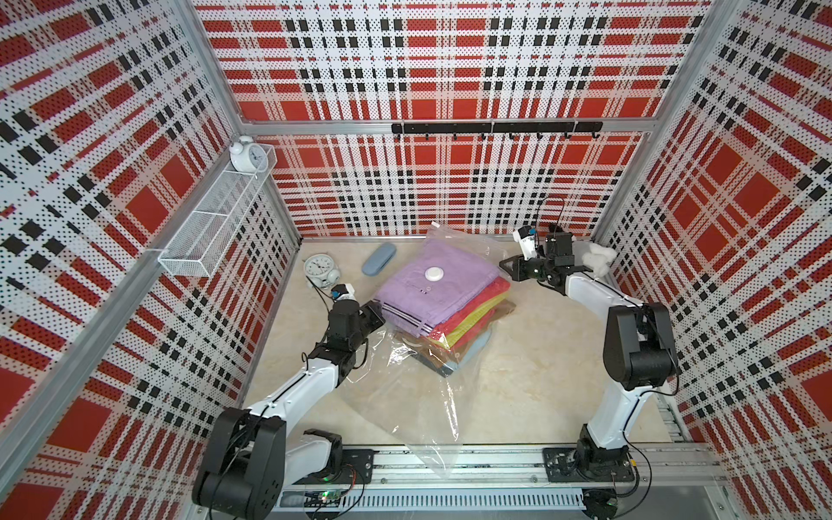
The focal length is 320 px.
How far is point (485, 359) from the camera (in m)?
0.907
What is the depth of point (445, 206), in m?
1.194
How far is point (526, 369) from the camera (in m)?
0.917
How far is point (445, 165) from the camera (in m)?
1.050
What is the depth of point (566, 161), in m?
1.028
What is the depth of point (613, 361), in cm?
54.1
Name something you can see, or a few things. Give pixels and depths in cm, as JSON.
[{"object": "white alarm clock", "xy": [249, 157], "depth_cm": 81.7}]
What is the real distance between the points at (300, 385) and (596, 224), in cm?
115.9
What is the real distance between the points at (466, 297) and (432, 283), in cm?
11.3
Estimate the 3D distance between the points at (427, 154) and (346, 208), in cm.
37.9
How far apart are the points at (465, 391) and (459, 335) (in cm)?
14.0
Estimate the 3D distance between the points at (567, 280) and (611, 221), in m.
0.621
